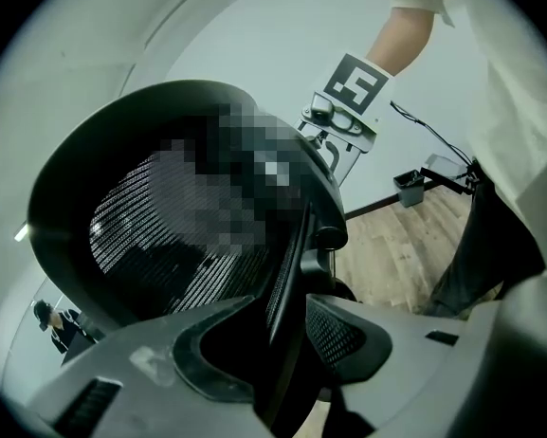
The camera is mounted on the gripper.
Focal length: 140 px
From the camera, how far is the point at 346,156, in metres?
Around 0.178 metres.
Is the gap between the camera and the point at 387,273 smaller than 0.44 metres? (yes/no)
No.
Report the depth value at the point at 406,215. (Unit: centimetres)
Maybe 102.3 centimetres.
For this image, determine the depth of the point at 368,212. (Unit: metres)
The camera is 1.351 metres from the point at 368,212.
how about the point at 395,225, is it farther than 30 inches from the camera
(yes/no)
Yes.
